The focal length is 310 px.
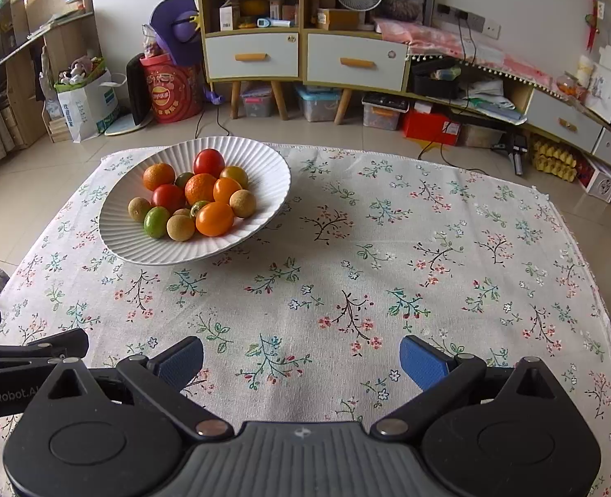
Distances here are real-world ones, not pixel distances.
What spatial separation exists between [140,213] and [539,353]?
16.28 inches

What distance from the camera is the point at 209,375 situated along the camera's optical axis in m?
0.208

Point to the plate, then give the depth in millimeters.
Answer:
(263, 161), 332 millimeters

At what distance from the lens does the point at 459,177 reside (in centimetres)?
38.6

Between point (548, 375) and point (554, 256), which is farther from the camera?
point (554, 256)

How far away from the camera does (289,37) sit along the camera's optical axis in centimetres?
89.9

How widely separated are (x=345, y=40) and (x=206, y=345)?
1068mm

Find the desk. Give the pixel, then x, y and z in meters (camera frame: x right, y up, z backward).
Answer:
[386,276], at (0.074, -0.025, -0.273)

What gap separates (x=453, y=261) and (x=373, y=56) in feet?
3.105

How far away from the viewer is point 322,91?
1115 millimetres

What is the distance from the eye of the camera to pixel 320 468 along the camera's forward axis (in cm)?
4.3

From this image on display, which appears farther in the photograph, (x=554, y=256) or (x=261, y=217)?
(x=554, y=256)

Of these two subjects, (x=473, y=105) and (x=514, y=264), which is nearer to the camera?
(x=514, y=264)

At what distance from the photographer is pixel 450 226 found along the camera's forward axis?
0.323 metres

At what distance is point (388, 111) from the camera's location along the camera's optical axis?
3.601 ft

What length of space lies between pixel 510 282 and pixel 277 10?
3.984 ft

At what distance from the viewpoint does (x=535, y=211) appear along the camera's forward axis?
1.151 feet

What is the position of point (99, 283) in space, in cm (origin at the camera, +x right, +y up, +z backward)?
(-21.1, -3.3, -26.1)

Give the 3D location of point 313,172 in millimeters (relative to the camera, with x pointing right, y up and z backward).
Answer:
(10, 94, -370)
